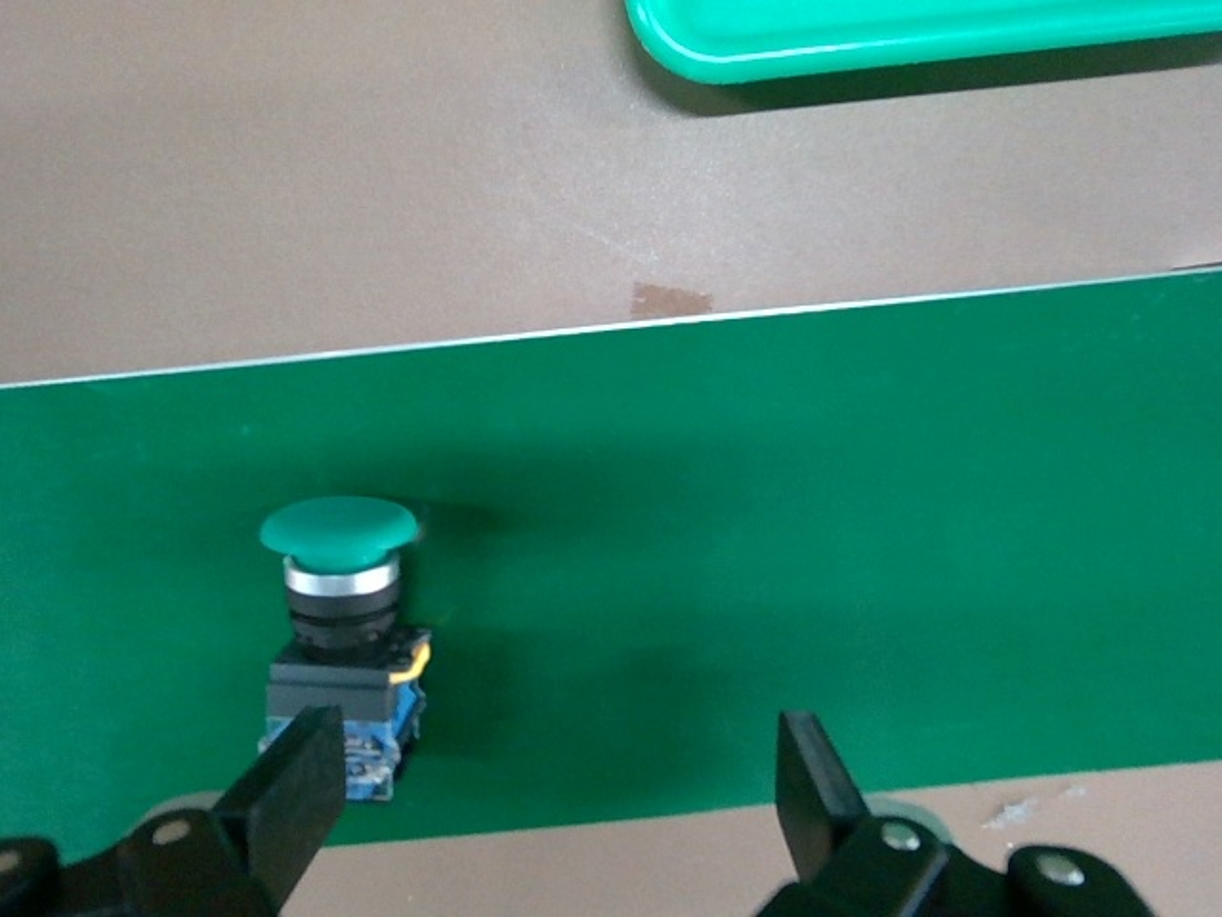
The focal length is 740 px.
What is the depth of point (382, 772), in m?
0.188
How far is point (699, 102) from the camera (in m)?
0.258
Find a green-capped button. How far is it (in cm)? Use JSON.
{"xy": [329, 535], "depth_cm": 19.5}
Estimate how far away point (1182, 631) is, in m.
0.219
